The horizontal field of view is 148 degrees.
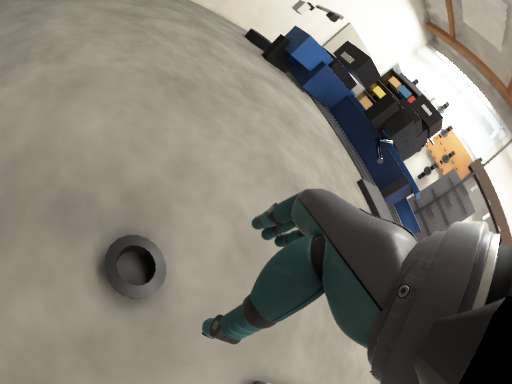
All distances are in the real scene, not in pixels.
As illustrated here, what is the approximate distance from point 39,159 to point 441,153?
210.47 inches

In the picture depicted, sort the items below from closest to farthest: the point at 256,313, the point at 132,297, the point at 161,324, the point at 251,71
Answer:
the point at 256,313
the point at 132,297
the point at 161,324
the point at 251,71

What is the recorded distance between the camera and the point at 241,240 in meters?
0.398

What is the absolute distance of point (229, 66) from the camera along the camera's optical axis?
91.7 cm

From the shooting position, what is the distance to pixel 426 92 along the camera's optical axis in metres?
3.197

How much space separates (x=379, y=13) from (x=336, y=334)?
201.54 inches

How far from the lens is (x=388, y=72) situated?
3.220 m

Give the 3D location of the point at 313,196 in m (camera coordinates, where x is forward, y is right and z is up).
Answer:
(0.111, 0.033, -0.003)

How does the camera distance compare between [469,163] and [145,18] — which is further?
[469,163]

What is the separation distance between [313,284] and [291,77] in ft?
7.911

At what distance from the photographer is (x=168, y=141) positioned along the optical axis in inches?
15.86

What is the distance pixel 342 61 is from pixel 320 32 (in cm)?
177.9

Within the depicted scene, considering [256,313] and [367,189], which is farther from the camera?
[367,189]

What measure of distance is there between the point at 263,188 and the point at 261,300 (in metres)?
0.459

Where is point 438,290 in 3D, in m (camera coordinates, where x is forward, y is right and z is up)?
(0.026, 0.040, -0.022)

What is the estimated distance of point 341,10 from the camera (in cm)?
233.8

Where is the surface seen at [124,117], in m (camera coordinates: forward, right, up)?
(0.348, -0.291, 0.165)

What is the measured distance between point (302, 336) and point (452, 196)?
3.849m

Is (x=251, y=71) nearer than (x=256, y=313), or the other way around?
(x=256, y=313)

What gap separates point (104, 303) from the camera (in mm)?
181

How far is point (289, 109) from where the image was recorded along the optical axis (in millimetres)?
1130

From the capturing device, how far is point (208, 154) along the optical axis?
0.467 meters

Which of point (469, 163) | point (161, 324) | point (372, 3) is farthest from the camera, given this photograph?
point (469, 163)
